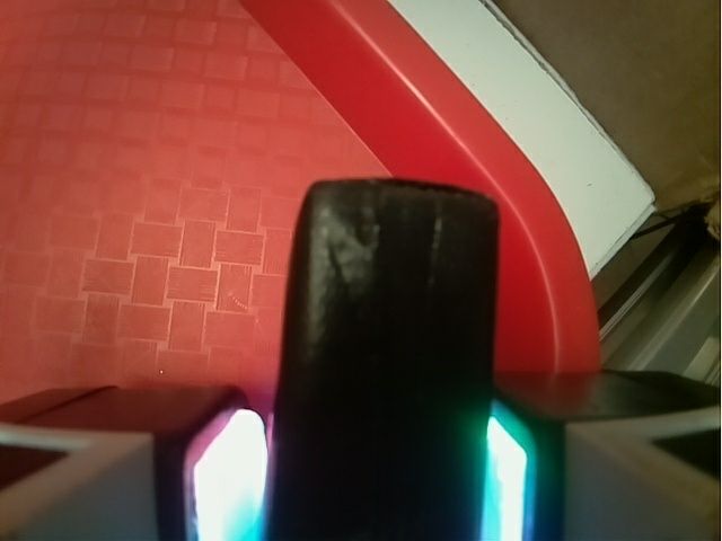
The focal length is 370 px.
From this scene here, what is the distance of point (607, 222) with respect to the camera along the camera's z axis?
0.104 m

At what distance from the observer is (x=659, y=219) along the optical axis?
0.108m

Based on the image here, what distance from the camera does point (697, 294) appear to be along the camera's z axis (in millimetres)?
91

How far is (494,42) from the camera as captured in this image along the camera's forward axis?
10.8 centimetres

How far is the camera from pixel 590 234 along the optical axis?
0.103 m

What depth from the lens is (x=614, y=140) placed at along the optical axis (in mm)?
108

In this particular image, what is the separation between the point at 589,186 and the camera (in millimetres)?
105

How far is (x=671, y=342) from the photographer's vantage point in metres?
0.088

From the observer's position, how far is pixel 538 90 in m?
0.108
